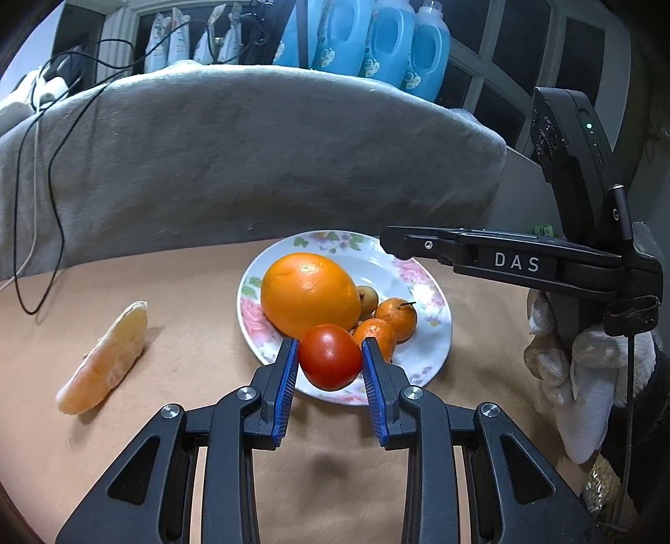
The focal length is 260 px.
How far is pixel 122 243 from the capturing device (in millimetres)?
211

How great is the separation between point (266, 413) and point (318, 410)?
10.5 cm

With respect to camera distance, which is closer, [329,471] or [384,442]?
[384,442]

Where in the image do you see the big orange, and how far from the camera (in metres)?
[309,296], 0.164 metres

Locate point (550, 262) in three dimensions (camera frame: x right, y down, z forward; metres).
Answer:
(0.084, -0.006, 0.071)

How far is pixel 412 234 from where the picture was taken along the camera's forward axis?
0.489 feet

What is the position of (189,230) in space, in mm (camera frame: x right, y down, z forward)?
(-148, -51, 239)

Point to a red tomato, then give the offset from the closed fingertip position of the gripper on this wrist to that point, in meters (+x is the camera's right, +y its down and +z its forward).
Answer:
[330,357], offset (0.000, -0.001, -0.024)

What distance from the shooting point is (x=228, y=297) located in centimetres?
21.9

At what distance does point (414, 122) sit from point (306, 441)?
31.3cm

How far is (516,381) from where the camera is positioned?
0.645 ft

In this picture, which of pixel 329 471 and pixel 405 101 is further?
pixel 405 101

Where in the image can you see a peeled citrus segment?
[105,361]

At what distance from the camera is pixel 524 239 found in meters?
0.078

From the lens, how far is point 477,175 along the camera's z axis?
1.018 feet

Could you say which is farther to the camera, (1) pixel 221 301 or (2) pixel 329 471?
(1) pixel 221 301

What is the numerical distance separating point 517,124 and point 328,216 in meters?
1.804

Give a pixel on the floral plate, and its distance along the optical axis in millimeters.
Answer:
(435,330), 202 millimeters

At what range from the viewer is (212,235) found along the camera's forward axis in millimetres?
256

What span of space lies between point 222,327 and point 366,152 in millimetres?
221

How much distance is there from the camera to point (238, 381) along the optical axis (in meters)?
0.166

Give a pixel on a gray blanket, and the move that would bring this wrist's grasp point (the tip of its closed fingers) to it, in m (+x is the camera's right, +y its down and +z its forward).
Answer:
(251, 159), offset (-0.073, -0.145, 0.082)
